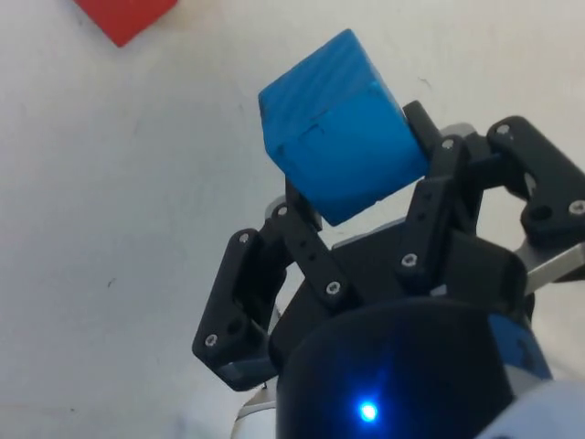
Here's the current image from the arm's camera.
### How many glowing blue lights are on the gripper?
One

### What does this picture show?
A black robotic gripper holds a blue cube above a pale, scuffed surface, with part of a red object at the top left.

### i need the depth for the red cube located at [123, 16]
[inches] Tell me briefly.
13.9 in.

